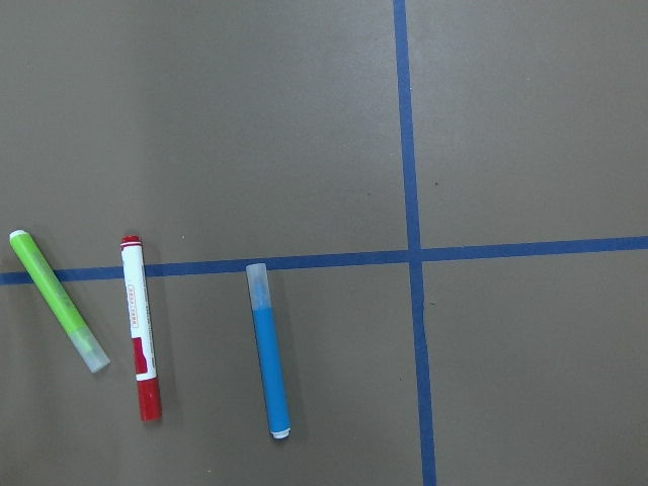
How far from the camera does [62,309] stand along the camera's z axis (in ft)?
1.21

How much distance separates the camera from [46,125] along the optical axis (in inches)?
15.72

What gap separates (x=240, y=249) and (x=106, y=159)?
0.454 ft

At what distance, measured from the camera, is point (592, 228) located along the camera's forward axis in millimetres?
367

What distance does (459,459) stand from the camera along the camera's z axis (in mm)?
354

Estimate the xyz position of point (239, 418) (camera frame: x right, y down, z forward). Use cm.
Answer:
(-6.6, 13.9, 36.6)

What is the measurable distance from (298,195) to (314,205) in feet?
0.05

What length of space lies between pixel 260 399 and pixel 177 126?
0.23m

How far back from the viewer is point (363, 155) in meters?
0.38

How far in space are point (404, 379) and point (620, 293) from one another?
0.590ft

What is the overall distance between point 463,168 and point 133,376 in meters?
0.31

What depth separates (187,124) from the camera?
15.46 inches

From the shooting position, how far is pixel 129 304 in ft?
1.21

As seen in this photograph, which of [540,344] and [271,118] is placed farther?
[271,118]

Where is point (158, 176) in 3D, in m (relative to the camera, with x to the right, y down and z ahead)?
(-0.138, -0.054, 0.389)

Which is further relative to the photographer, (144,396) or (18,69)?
(18,69)

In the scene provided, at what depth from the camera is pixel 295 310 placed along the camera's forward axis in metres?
0.37

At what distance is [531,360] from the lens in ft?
1.18

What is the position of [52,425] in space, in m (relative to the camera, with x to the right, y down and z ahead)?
(-0.218, 0.148, 0.373)

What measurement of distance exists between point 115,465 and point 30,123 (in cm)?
29.4
